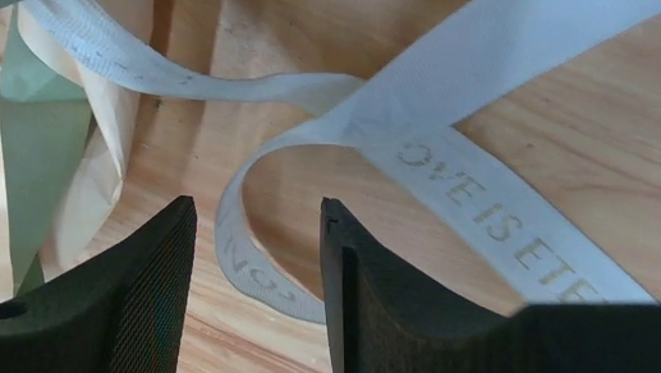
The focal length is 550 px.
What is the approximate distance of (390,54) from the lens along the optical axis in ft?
0.47

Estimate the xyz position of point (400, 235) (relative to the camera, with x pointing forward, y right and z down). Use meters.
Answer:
(0.173, 0.021, 0.015)

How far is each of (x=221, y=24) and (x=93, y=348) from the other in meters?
0.11

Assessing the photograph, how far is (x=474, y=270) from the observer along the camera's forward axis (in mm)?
173

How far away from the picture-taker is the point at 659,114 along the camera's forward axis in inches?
5.33

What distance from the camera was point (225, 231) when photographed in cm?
18.4

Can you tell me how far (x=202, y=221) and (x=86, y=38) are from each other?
0.308 ft

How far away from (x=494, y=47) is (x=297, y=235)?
86mm

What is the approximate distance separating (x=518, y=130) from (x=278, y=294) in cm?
10.1

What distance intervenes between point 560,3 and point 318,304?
123 mm

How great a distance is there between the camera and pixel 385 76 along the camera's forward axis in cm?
14.5

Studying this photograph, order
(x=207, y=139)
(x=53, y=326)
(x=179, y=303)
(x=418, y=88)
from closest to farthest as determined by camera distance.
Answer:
(x=53, y=326), (x=179, y=303), (x=418, y=88), (x=207, y=139)

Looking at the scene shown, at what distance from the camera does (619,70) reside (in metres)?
0.13

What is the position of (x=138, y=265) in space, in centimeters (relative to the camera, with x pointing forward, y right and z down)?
(9.2, -3.3, 1.3)

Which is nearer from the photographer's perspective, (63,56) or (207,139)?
(63,56)

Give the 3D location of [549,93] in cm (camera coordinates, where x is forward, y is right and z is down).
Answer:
(13.9, 5.3, -2.3)

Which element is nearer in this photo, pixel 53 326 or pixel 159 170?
pixel 53 326

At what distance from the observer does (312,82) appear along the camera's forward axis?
14.8 centimetres

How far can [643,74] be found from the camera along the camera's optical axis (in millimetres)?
131

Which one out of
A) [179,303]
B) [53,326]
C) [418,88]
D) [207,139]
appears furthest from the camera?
[207,139]

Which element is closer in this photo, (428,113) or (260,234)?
(428,113)

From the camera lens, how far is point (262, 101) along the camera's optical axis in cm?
14.5

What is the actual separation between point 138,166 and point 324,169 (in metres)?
0.07
